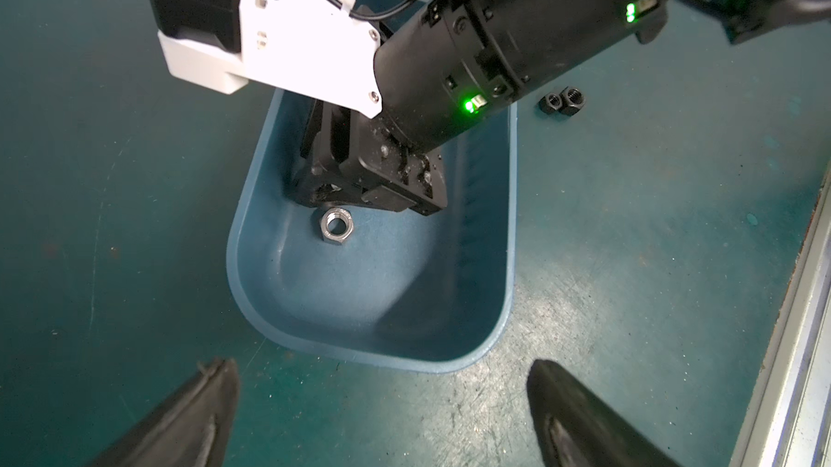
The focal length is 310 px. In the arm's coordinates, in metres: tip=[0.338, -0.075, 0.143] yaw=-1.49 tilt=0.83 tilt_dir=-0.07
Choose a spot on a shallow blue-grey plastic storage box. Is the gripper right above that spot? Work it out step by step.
Shallow blue-grey plastic storage box: at (401, 298)
Where the gripper would land: (351, 346)
Gap right in the picture: about 0.036 m
Gap up in the picture: about 0.030 m
Picture right, in the arm's axes = (cos(yaw), sin(yaw)) = (cos(-1.49), sin(-1.49)) = (0.081, -0.997)
Picture up, in the arm's axes = (-sin(yaw), cos(yaw)) = (0.997, 0.081)
Move = gap right * picture right + gap up * picture up = 0.036 * (0.081, -0.997) + 0.030 * (0.997, 0.081) = (0.033, -0.033) m
New position = tip + move = (0.338, -0.075) + (0.033, -0.033) = (0.371, -0.108) m
Distance to move = sqrt(0.033^2 + (-0.033)^2) = 0.047 m
Lined up (within 0.02 m)? 0.047 >= 0.02, so no
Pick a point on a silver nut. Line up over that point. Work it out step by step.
Silver nut: at (337, 225)
Where the gripper would land: (351, 346)
Gap right in the picture: about -0.014 m
Gap up in the picture: about 0.080 m
Picture right, in the arm's axes = (cos(yaw), sin(yaw)) = (cos(-1.49), sin(-1.49)) = (0.081, -0.997)
Picture up, in the arm's axes = (-sin(yaw), cos(yaw)) = (0.997, 0.081)
Move = gap right * picture right + gap up * picture up = -0.014 * (0.081, -0.997) + 0.080 * (0.997, 0.081) = (0.079, 0.020) m
New position = tip + move = (0.338, -0.075) + (0.079, 0.020) = (0.417, -0.055) m
Distance to move = sqrt(0.079^2 + 0.020^2) = 0.081 m
Lined up already (within 0.02 m)? 0.081 >= 0.02, so no
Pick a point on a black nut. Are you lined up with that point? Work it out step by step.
Black nut: at (574, 98)
Where the gripper would land: (351, 346)
Gap right in the picture: about 0.215 m
Gap up in the picture: about 0.212 m
Picture right, in the arm's axes = (cos(yaw), sin(yaw)) = (cos(-1.49), sin(-1.49)) = (0.081, -0.997)
Picture up, in the arm's axes = (-sin(yaw), cos(yaw)) = (0.997, 0.081)
Move = gap right * picture right + gap up * picture up = 0.215 * (0.081, -0.997) + 0.212 * (0.997, 0.081) = (0.229, -0.197) m
New position = tip + move = (0.338, -0.075) + (0.229, -0.197) = (0.567, -0.272) m
Distance to move = sqrt(0.229^2 + (-0.197)^2) = 0.302 m
Lined up (within 0.02 m)? 0.302 >= 0.02, so no
